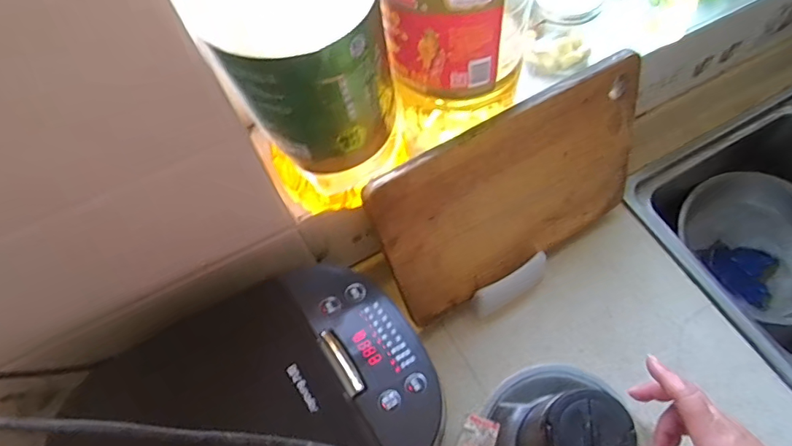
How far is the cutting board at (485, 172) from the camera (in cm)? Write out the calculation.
Opposite edges: (372, 227), (640, 80)
True span ≈ 40.4 cm
Apparent span = sqrt((640 - 372)^2 + (227 - 80)^2) = 306 px
Focal length ≈ 490 px
Depth = focal length * true span / apparent span = 490 * 40.4 / 306 = 64.7 cm
